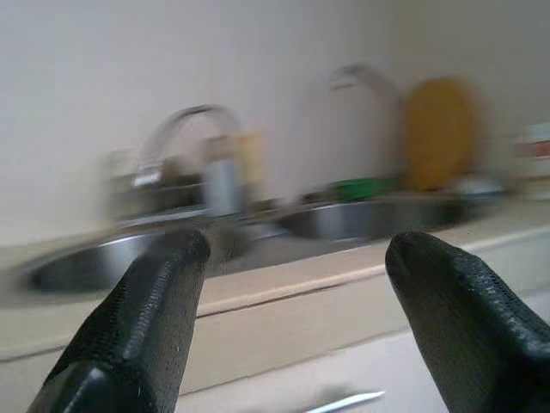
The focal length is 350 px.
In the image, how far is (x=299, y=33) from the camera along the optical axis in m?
0.924

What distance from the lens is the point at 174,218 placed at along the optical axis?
825mm

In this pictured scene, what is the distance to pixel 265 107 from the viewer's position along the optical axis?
0.920 metres

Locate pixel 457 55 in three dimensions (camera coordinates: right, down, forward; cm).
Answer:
(44.3, -37.1, 85.2)

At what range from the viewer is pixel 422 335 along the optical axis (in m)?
0.083

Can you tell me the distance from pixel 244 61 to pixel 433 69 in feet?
1.628

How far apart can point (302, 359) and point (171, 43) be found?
2.579 feet

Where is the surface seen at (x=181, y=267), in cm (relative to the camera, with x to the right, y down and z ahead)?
(-2.2, 1.4, 7.8)

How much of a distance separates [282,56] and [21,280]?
2.483 ft

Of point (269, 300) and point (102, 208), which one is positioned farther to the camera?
point (102, 208)

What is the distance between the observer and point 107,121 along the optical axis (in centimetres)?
82.6

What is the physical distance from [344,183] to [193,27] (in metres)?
0.546

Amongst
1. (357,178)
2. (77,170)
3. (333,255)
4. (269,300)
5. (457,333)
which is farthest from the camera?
(357,178)

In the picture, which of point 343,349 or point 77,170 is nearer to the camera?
point 343,349

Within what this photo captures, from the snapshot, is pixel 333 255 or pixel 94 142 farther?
pixel 94 142

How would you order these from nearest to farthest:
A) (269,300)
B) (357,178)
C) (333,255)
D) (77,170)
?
1. (269,300)
2. (333,255)
3. (77,170)
4. (357,178)

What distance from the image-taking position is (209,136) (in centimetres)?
89.0

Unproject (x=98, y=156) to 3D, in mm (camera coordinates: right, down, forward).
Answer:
(-428, -119, 826)

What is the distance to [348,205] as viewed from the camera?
0.897 metres

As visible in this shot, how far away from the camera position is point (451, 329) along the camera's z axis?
0.070 meters

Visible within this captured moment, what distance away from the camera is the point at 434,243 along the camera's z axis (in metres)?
0.087

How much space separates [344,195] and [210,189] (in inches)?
13.63

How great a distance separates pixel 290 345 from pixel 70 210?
0.686 metres
